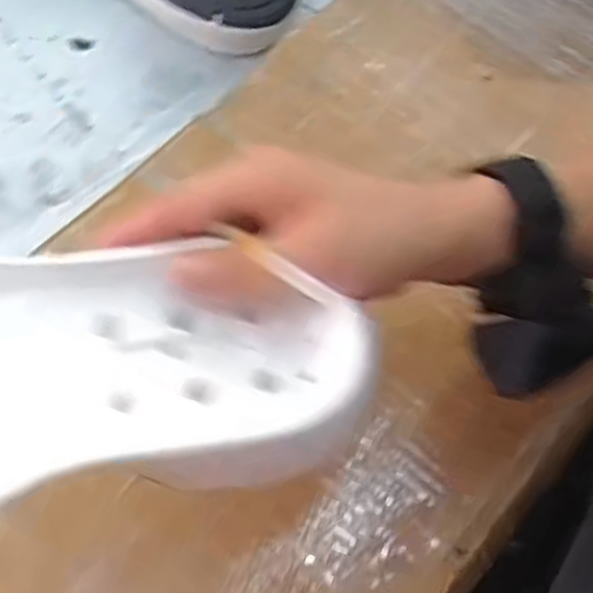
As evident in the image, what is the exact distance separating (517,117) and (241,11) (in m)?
0.179

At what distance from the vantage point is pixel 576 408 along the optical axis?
412 millimetres

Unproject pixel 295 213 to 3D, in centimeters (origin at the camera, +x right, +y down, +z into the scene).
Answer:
(0.0, -3.0, 30.7)

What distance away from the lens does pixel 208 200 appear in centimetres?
30.7

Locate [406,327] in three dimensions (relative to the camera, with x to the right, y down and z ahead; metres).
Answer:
(0.055, 0.015, 0.425)

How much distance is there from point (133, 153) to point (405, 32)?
182mm

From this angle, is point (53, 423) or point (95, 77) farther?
point (95, 77)

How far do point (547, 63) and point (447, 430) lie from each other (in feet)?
0.786

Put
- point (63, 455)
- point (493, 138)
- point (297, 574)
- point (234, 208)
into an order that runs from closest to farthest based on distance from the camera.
1. point (63, 455)
2. point (234, 208)
3. point (297, 574)
4. point (493, 138)

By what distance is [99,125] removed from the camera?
522mm

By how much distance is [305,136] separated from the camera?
0.481 metres

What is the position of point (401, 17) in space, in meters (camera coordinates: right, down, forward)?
(0.065, -0.173, 0.519)

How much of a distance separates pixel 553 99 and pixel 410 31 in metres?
0.097

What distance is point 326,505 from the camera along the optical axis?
39.5 centimetres

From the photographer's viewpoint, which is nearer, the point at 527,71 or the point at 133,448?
the point at 133,448

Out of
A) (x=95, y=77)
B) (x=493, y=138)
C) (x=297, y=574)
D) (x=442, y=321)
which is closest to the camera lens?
(x=297, y=574)

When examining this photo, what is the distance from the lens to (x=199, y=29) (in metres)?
0.519

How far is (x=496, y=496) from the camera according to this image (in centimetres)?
40.3

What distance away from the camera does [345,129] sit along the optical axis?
1.581 feet

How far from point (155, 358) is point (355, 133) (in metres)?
0.231

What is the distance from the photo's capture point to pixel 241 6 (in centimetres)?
51.7

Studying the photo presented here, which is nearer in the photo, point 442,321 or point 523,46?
point 442,321

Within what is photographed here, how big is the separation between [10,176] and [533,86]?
1.033 ft
